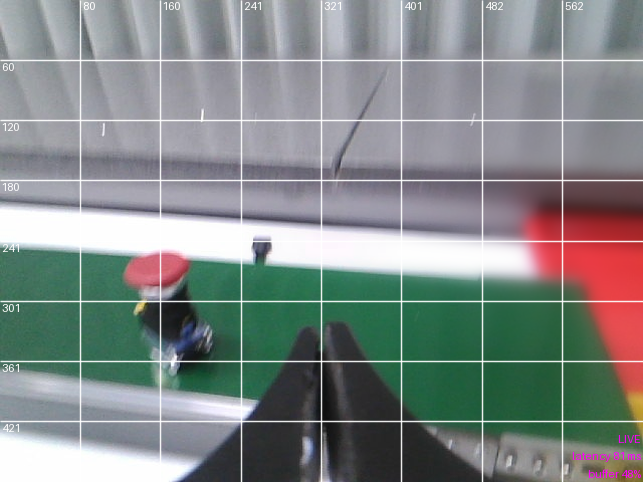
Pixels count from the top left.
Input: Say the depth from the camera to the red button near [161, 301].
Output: Approx. 301 mm
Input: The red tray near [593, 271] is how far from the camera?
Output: Approx. 505 mm
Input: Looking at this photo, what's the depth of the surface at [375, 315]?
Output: Approx. 363 mm
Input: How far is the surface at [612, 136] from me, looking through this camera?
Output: Approx. 574 mm
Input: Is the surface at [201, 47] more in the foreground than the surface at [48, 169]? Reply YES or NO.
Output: NO
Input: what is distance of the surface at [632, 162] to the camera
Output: Approx. 508 mm
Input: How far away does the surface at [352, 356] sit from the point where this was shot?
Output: Approx. 97 mm
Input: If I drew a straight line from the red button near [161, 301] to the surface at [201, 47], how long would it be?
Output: Approx. 986 mm
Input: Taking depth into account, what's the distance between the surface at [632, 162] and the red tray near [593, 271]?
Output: Approx. 119 mm
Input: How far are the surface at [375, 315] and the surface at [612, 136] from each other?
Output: Approx. 402 mm
